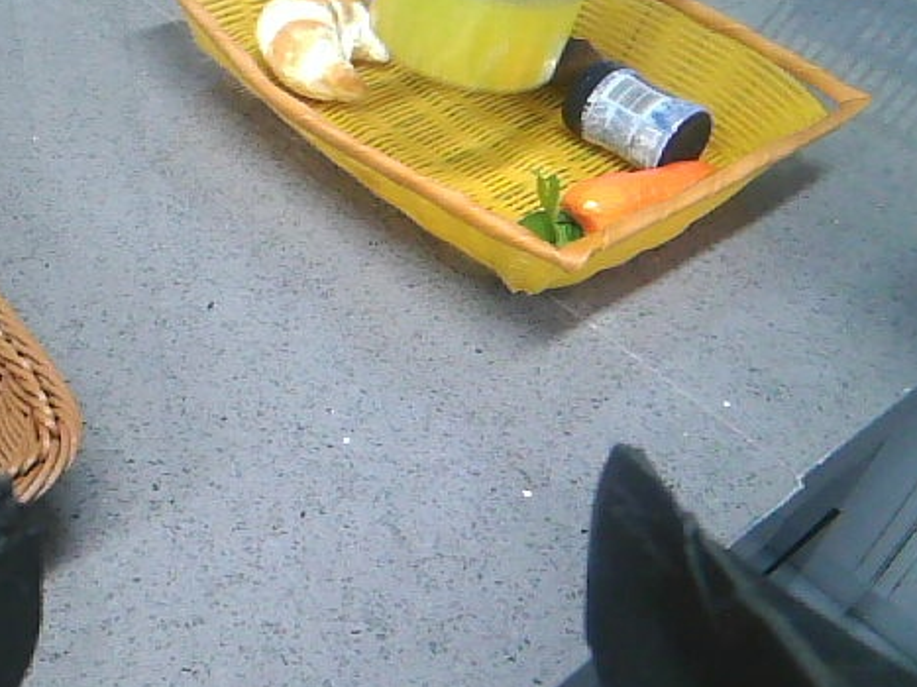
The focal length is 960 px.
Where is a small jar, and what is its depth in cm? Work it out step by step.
Pixel: (619, 112)
Edges: (570, 84), (701, 152)
Size in the image = √((701 − 570)² + (152 − 84)²) = 148 px
Actual size ≈ 8.8 cm
Depth = focal length × actual size / size in the image = 960 × 8.8 / 148 = 57.1 cm
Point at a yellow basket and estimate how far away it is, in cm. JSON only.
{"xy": [452, 156], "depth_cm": 59.3}
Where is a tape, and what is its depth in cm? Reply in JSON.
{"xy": [466, 34], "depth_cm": 48.8}
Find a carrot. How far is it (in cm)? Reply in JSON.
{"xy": [597, 201], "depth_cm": 49.5}
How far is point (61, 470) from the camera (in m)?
0.320
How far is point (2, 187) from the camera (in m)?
0.547
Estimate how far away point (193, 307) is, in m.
0.482
